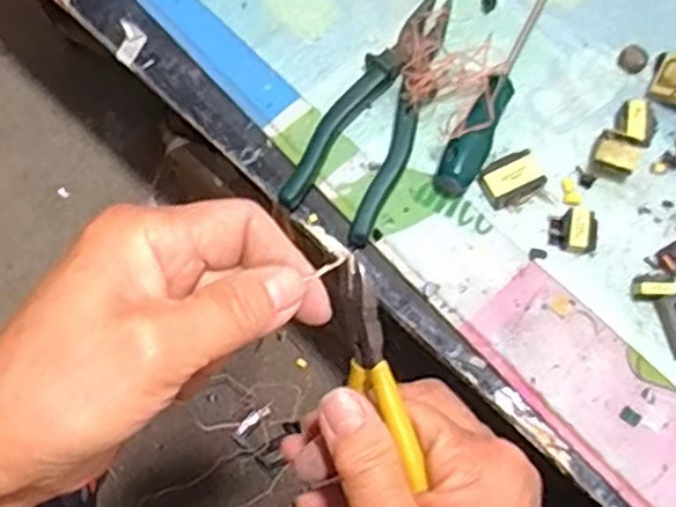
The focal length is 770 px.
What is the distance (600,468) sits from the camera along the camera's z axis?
1.599ft

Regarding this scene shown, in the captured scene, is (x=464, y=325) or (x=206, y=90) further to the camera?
(x=206, y=90)

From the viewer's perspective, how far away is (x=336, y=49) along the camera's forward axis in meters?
0.59

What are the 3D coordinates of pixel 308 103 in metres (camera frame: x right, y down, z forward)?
(-0.022, -0.112, 0.582)

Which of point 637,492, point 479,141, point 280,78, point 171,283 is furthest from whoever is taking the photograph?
point 280,78

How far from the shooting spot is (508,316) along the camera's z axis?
1.702 ft

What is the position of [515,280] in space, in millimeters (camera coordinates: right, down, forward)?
(121, 19, 526)

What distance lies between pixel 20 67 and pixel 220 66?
0.47 metres

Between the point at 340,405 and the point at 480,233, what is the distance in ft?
0.98

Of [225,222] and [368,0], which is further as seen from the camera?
[368,0]

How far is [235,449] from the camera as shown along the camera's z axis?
0.77 metres

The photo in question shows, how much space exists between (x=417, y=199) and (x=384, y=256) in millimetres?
48

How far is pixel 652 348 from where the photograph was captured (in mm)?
504

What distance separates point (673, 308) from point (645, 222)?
0.07m

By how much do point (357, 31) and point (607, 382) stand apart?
12.41 inches

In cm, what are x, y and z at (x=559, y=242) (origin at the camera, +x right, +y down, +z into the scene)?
(15.2, -0.8, 52.8)

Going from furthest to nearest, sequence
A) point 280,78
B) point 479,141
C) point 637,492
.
point 280,78 > point 479,141 > point 637,492

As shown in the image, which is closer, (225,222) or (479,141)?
(225,222)

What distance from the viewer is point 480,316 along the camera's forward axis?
0.52 m

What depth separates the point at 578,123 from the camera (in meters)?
0.56

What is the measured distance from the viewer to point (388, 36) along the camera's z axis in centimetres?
59.2

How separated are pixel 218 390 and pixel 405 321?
316mm

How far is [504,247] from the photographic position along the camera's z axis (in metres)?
0.54
